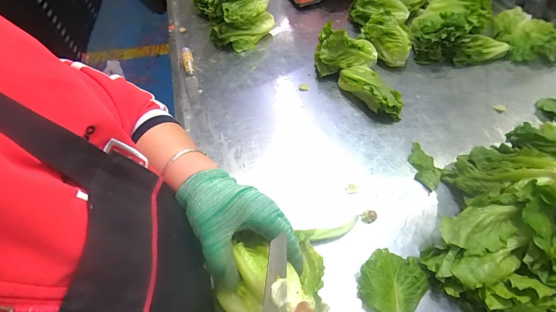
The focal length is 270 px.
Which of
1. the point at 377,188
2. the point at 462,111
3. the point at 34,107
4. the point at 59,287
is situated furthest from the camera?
the point at 462,111

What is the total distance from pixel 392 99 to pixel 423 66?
0.211 m

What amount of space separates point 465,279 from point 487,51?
663 mm

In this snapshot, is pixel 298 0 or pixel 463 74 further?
pixel 298 0

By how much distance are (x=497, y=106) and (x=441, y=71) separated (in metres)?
0.162

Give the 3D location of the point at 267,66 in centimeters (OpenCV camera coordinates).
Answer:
(-2.6, -23.8, 73.4)

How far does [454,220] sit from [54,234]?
477 mm

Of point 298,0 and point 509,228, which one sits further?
point 298,0

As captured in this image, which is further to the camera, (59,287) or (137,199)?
(137,199)

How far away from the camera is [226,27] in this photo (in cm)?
74.6

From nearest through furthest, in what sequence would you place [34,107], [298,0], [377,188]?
[34,107]
[377,188]
[298,0]

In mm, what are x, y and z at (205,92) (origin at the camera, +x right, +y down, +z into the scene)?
(-174, -155, 674)

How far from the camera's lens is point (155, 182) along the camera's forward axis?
0.250 meters

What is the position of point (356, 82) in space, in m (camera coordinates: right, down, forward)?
(0.183, -0.171, 0.630)

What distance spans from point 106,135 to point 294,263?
0.623 ft

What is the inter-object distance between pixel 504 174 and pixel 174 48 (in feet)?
2.498

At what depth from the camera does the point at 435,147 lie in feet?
1.908

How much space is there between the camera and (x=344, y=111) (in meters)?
0.634

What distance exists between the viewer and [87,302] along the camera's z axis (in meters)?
0.166

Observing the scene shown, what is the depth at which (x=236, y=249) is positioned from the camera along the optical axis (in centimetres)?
24.5

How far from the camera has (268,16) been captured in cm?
79.9

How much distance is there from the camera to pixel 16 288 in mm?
151

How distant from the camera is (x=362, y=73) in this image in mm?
661
